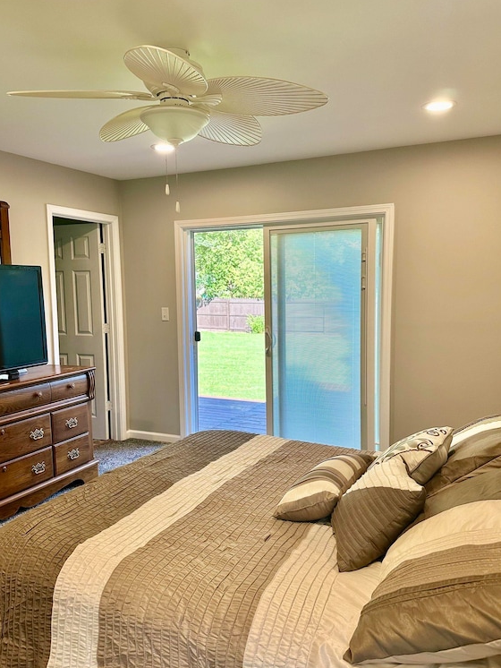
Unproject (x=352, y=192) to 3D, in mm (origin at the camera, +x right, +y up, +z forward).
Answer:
(795, 1101, 3910)

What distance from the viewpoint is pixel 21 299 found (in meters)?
3.51

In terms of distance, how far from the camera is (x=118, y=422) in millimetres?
4971

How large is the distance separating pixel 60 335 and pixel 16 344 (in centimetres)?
169

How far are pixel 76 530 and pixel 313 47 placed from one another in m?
2.14

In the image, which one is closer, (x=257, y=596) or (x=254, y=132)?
(x=257, y=596)

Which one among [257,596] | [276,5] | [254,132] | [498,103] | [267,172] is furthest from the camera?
[267,172]

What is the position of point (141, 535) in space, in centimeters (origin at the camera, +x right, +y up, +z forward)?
(-37, -68, 168)

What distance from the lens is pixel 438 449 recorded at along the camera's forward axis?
5.61ft

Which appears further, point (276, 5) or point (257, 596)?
point (276, 5)

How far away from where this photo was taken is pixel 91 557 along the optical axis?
5.06ft

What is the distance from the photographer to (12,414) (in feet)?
10.6

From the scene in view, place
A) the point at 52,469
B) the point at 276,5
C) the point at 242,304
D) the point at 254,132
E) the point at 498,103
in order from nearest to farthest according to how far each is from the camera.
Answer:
the point at 276,5, the point at 254,132, the point at 498,103, the point at 52,469, the point at 242,304

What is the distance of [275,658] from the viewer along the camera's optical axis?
120 centimetres

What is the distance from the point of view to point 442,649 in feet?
3.47

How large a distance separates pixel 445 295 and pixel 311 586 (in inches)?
110

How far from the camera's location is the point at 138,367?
495cm

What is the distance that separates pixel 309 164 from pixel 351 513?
10.3ft

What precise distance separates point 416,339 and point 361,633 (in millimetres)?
2902

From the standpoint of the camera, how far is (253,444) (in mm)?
2693

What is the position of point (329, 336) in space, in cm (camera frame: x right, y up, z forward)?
(66, -2, 413)

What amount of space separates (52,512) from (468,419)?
2.98 m

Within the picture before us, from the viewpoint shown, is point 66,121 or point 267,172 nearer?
point 66,121
